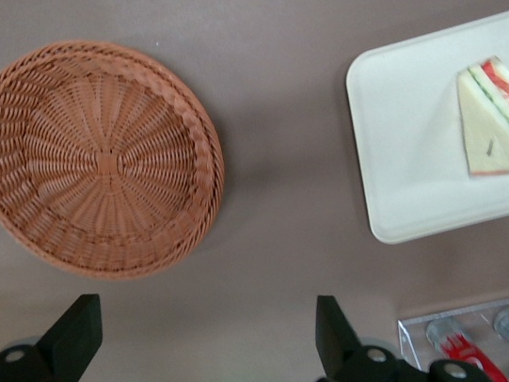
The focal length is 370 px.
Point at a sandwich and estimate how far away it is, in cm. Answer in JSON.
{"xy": [498, 117], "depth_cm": 41.1}
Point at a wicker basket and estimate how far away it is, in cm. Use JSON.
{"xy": [100, 154], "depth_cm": 45.9}
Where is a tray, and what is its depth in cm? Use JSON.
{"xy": [406, 140], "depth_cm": 47.6}
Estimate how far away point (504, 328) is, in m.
0.553
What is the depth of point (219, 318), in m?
0.570
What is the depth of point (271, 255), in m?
0.532
